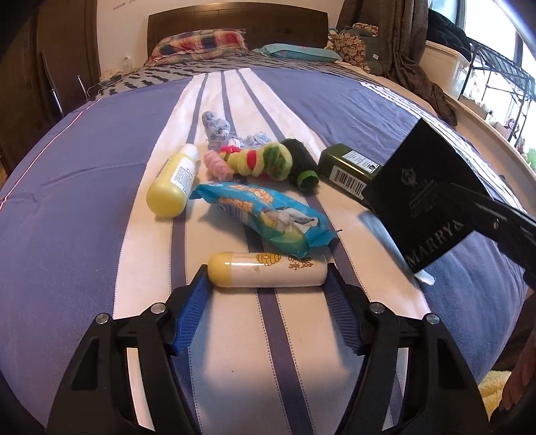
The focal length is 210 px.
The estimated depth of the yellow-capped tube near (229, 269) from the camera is 4 inches.
